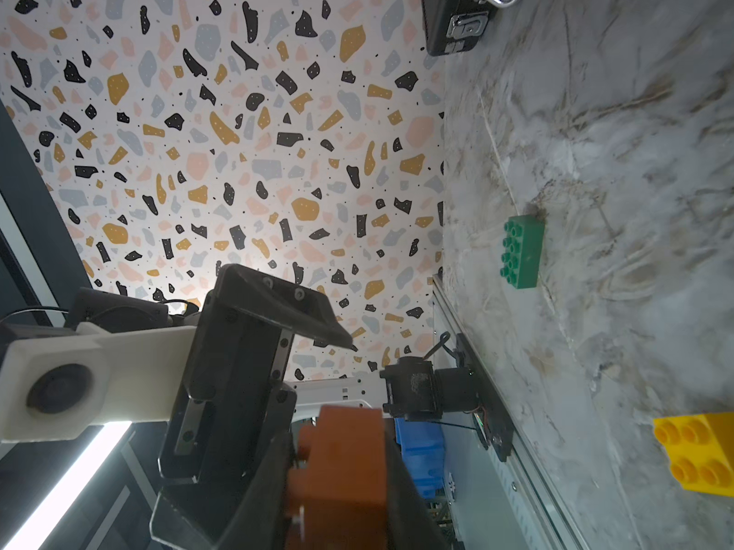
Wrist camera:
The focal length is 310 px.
> The point at x=423, y=157 is how far from the camera?
a. 13.2 inches
b. 26.8 inches
c. 6.5 inches
b. 26.8 inches
> Straight-line distance, the point at x=577, y=514 to the point at x=372, y=336?
a. 23.1 inches
b. 11.7 inches
a. 23.1 inches
> Depth of the point at x=368, y=455 from the viewer?
a. 4.5 inches
b. 3.0 inches
b. 3.0 inches
> Camera-to-point at x=372, y=336 range?
a. 33.9 inches
b. 50.4 inches
c. 22.7 inches
d. 75.1 inches
a. 33.9 inches
> Given the point at x=306, y=114 and the point at x=540, y=349, return the one farther from the camera.
a. the point at x=306, y=114
b. the point at x=540, y=349
a. the point at x=306, y=114
> For the log: distance between the point at x=306, y=114 and the point at x=423, y=157?
a. 20.6 inches
b. 10.4 inches
b. 10.4 inches
> whats closer to the camera the point at x=689, y=26 or the point at x=577, y=514
a. the point at x=689, y=26
b. the point at x=577, y=514
a. the point at x=689, y=26
